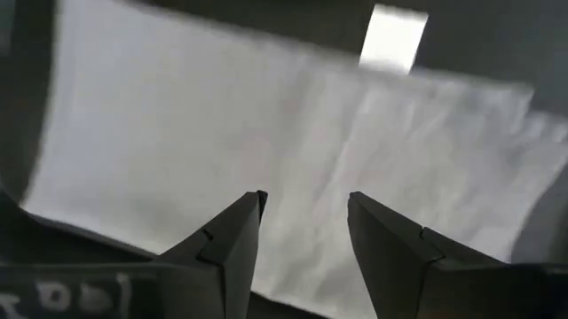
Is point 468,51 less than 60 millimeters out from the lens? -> Nope
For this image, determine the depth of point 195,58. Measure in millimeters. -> 136
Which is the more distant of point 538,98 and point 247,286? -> point 538,98
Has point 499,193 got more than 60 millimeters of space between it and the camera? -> Yep
